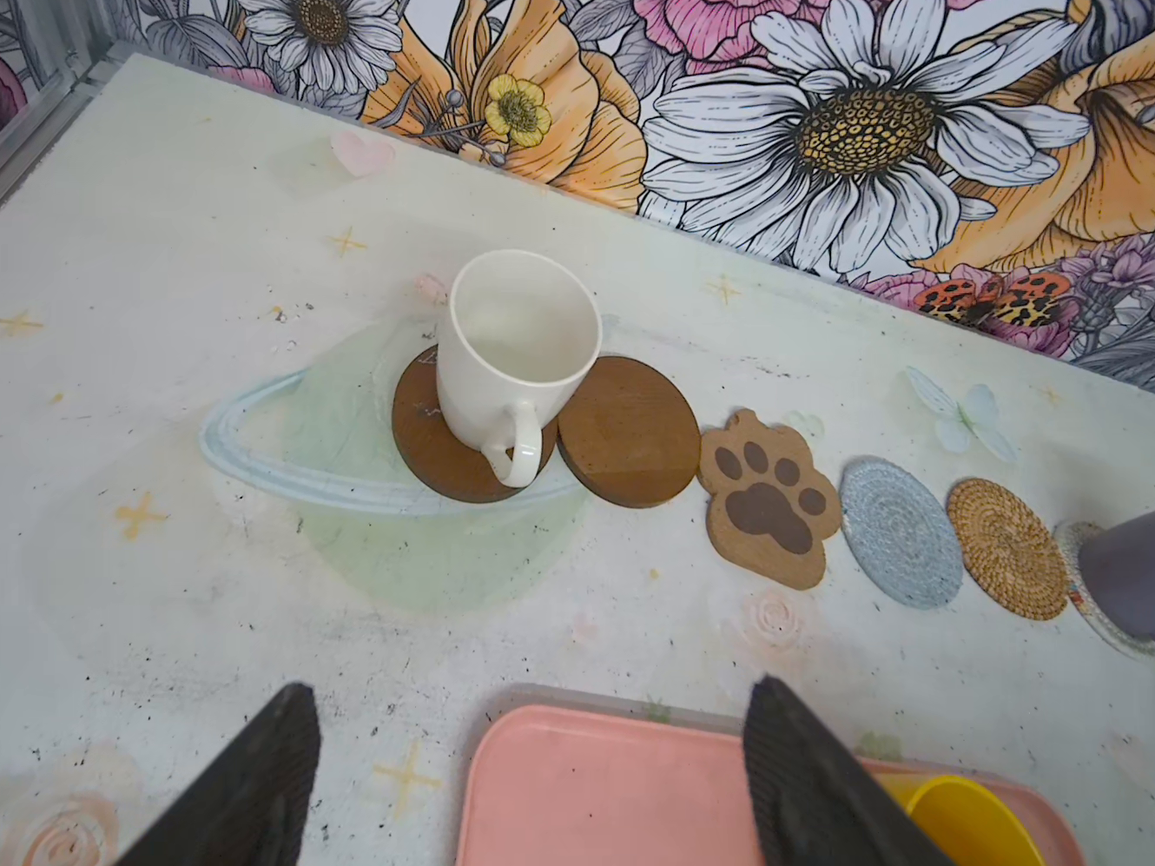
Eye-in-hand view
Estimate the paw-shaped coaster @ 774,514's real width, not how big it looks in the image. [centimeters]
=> approx. 11.3 cm
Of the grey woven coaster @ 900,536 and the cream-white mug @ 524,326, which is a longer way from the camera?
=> the grey woven coaster
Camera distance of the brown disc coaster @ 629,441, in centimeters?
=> approx. 40.7 cm
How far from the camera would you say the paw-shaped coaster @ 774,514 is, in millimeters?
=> approx. 419 mm
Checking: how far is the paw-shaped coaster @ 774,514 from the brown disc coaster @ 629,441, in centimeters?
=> approx. 11.8 cm
